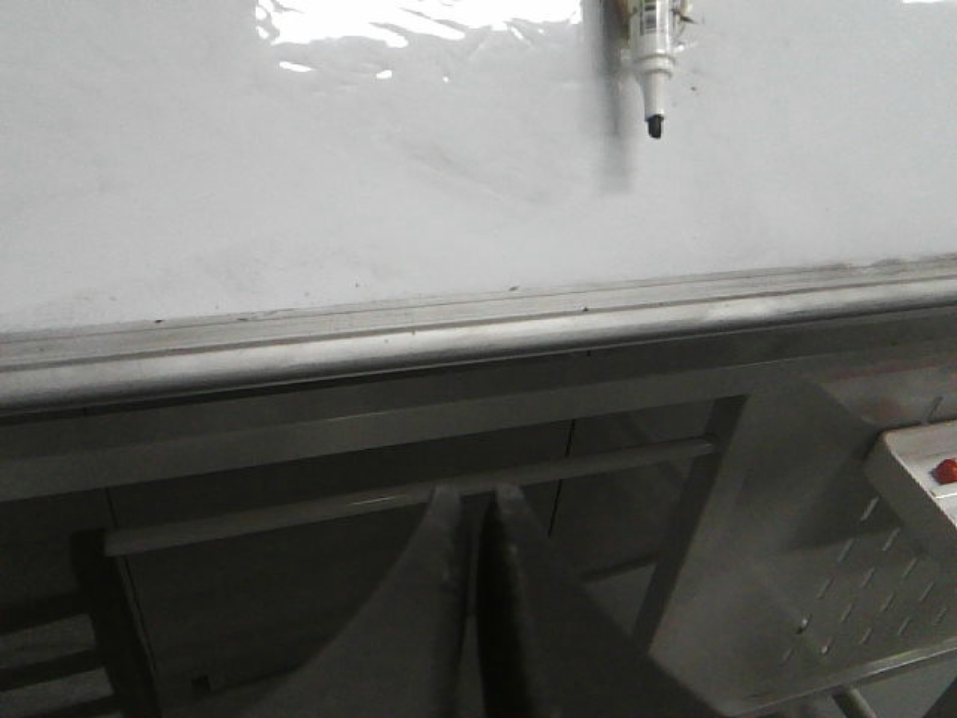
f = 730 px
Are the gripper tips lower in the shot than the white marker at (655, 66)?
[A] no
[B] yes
B
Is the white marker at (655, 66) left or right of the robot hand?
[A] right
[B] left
A
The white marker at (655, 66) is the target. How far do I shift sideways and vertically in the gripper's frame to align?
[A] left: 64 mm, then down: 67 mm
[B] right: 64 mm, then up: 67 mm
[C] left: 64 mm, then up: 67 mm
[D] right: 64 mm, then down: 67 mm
B
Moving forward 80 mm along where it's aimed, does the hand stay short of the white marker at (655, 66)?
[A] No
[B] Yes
B
